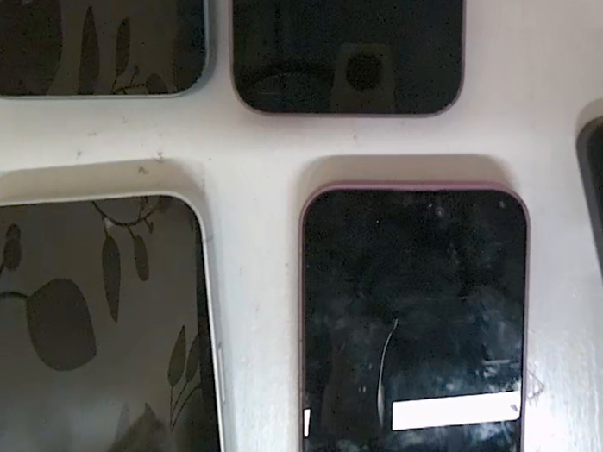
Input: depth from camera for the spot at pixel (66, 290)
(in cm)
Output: about 19.1 cm
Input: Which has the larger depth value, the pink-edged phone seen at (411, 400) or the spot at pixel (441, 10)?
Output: the pink-edged phone seen at (411, 400)
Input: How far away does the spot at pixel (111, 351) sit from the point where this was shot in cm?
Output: about 19.5 cm
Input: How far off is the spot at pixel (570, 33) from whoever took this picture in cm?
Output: about 16.7 cm
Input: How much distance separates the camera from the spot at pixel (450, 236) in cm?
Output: about 17.8 cm
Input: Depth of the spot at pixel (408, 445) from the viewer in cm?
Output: about 19.5 cm
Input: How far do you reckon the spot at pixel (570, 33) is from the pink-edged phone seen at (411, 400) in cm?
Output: about 12.1 cm
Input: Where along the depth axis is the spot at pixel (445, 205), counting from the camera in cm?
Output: about 17.6 cm
